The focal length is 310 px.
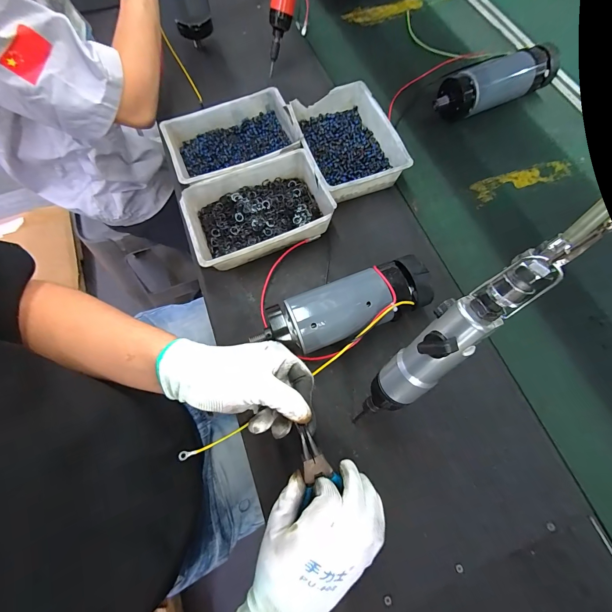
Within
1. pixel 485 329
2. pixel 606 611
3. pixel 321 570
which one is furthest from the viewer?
pixel 606 611

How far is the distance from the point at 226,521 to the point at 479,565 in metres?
0.344

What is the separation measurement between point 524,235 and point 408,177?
0.677 ft

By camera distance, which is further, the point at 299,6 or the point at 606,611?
the point at 299,6

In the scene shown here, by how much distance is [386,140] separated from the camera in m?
0.508

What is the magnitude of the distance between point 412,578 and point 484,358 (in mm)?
262

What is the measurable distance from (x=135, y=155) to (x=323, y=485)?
0.727 metres

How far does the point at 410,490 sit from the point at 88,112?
693 millimetres

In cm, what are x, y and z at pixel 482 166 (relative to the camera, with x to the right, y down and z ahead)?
(31.4, -24.9, 54.9)

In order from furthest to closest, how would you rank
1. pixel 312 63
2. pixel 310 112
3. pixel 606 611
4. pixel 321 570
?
pixel 312 63
pixel 310 112
pixel 606 611
pixel 321 570

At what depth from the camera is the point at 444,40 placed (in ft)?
2.361

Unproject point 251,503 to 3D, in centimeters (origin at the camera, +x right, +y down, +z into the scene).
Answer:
(-8.6, 31.1, 48.5)

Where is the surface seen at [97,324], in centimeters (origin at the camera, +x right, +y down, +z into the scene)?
(-22.0, 2.0, 32.5)

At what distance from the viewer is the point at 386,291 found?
0.373 m

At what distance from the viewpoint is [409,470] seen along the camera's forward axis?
14.35 inches

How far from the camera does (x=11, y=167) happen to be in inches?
24.37

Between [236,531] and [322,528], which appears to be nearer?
[322,528]

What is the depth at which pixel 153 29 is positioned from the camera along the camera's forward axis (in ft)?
1.630

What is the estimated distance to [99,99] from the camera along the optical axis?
1.532ft

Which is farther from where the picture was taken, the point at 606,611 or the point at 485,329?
the point at 606,611

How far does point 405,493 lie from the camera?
1.169ft

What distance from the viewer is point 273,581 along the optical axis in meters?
0.271

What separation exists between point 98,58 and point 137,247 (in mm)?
514
